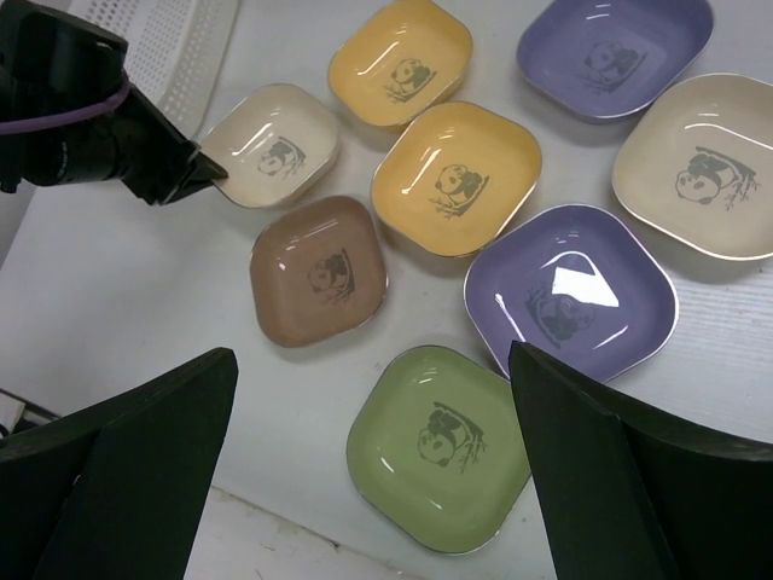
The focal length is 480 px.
Vertical direction of the green plate at 436,453 from the lavender plate at 570,286 in the frame: down
Centring the lavender plate at 570,286 horizontally in the photo means moving it to the left.
Which way the green plate at 436,453 moves to reach the lavender plate at 570,286, left or right in the image: right.
